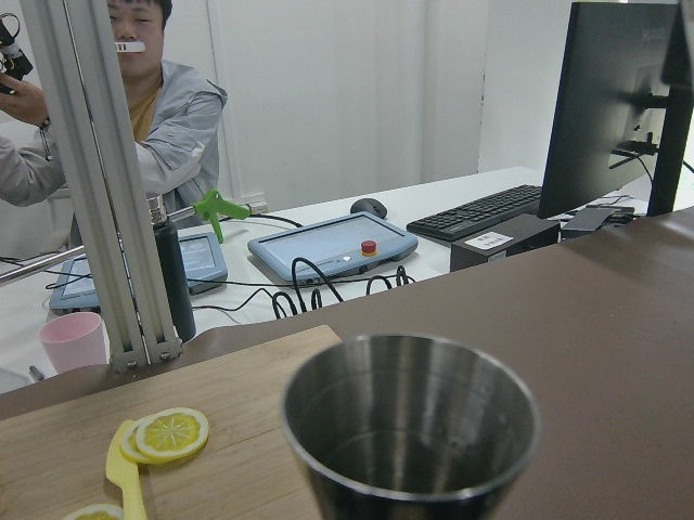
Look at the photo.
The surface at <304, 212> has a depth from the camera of 1280 millimetres.
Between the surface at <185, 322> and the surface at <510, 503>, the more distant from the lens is the surface at <185, 322>.
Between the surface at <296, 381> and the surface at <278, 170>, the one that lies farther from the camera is the surface at <278, 170>.
